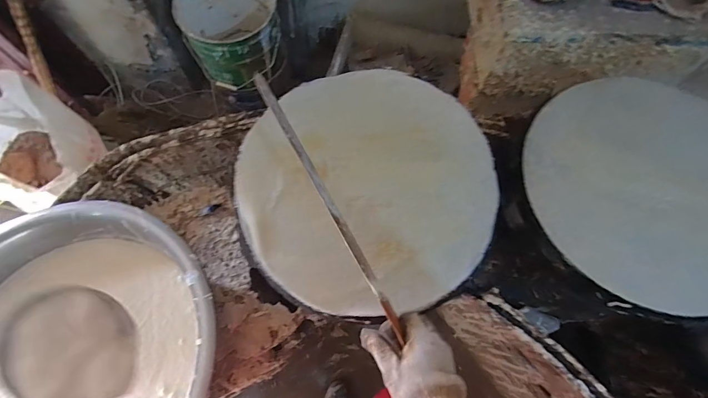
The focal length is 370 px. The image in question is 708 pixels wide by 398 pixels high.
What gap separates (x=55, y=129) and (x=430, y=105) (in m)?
0.866

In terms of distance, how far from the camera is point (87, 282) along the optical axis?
69.1cm

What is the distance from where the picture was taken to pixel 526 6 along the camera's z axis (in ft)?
2.295

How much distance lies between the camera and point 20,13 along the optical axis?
3.719ft

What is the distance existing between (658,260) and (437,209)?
1.064 feet

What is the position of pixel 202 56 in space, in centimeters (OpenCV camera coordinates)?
(-48.9, -45.8, 118.9)

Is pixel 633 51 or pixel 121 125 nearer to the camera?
pixel 633 51

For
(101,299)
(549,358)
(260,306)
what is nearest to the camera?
(101,299)

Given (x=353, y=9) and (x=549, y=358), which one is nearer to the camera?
(x=549, y=358)

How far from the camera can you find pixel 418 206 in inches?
21.41

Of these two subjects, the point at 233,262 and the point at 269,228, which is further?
the point at 233,262

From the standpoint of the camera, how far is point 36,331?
11.17 inches

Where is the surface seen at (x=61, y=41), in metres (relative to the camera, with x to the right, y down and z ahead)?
(-1.095, -0.588, 1.383)

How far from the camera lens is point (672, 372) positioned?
0.696 meters

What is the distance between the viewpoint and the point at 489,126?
811 mm

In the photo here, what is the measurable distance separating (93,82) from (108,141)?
2.102 ft

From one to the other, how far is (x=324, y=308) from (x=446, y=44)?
4.394 feet

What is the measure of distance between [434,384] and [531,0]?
71.1 cm

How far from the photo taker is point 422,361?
39.5 centimetres

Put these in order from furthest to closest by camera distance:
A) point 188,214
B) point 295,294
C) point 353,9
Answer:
point 353,9 → point 188,214 → point 295,294

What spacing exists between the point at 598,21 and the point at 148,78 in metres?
1.612

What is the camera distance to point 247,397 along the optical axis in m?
1.217

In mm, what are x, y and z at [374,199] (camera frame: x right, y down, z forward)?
(31, 0, 543)
